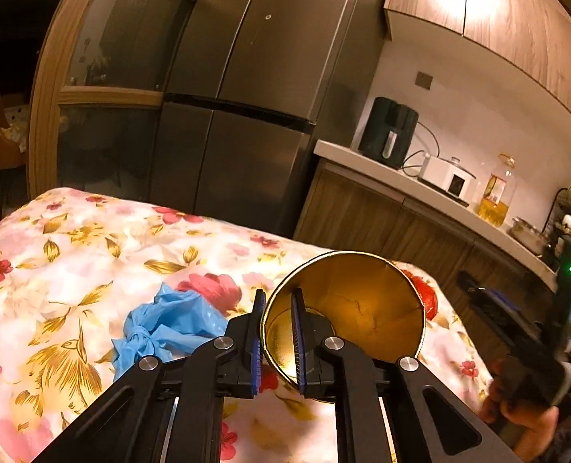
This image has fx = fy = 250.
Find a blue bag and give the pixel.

(169, 327)

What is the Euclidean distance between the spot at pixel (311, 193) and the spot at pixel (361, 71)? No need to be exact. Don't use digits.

Six hundred fifteen millimetres.

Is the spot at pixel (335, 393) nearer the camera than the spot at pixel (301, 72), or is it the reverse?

The spot at pixel (335, 393).

